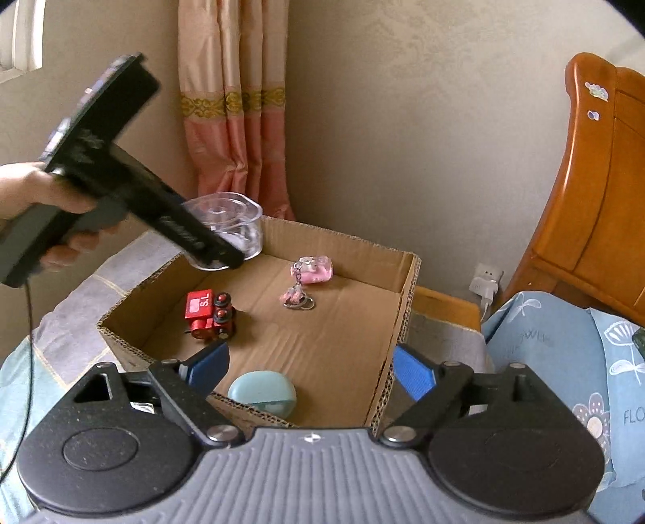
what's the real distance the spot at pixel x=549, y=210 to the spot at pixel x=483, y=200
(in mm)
Straight-line distance, the spot at pixel x=549, y=210 to the spot at pixel x=483, y=200: 225 mm.
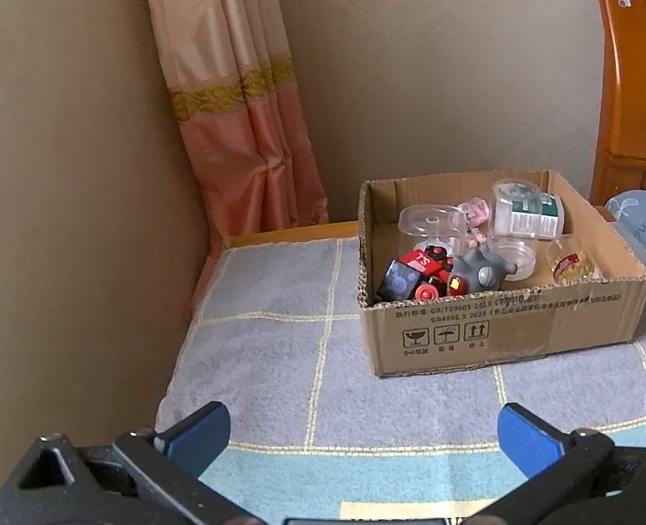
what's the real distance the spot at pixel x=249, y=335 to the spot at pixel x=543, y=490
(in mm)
Straight-line distance, the spot at pixel x=249, y=335 to the spot at pixel x=543, y=490: 361 mm.
